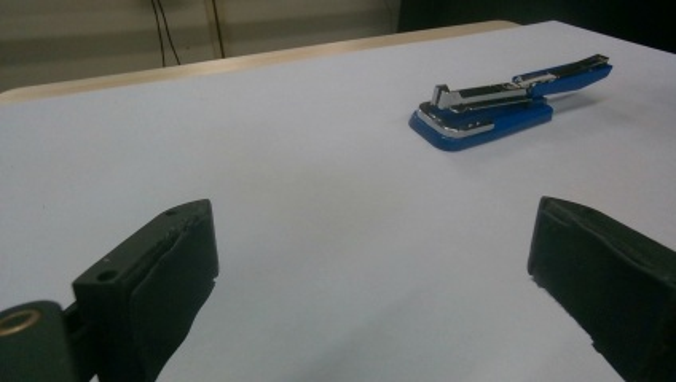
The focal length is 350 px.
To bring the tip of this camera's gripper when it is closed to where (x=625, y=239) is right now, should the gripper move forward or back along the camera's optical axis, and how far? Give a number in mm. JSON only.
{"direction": "back", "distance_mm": 44}

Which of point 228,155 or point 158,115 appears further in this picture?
point 158,115

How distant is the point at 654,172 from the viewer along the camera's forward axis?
0.863ft

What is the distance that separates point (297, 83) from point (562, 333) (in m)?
0.305

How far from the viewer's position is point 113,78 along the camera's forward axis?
15.76 inches

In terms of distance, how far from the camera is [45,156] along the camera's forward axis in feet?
0.817

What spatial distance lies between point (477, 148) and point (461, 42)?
0.274 m

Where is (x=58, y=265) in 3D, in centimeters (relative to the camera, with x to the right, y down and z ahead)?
(-14.7, 3.9, 18.0)

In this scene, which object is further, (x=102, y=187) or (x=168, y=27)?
(x=168, y=27)

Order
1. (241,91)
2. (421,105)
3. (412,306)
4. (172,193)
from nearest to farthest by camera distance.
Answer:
(412,306) < (172,193) < (421,105) < (241,91)

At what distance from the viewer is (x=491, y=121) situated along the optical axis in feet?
0.927

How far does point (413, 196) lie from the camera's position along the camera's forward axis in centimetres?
23.2

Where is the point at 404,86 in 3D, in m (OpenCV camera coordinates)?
(0.069, -0.110, 0.364)

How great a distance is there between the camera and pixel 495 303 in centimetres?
17.3

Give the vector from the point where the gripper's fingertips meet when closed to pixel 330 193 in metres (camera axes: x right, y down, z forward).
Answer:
(-0.015, -0.006, 0.118)

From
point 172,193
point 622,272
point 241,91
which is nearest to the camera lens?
point 622,272

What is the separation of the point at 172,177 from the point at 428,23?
4.490 feet

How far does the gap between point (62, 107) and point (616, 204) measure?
1.458 ft

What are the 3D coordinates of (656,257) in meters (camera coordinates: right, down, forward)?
(0.060, 0.012, 0.065)

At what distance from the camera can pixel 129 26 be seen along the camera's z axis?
1.166 m

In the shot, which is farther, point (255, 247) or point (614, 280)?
point (255, 247)

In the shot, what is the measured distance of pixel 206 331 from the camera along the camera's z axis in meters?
0.156

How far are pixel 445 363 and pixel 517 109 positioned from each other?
0.246 m

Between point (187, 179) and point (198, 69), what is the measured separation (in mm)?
255

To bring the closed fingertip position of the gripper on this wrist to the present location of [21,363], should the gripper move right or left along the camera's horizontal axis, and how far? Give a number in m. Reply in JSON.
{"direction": "left", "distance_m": 0.054}

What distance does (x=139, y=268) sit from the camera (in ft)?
0.206

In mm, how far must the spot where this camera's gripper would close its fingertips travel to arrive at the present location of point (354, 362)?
75
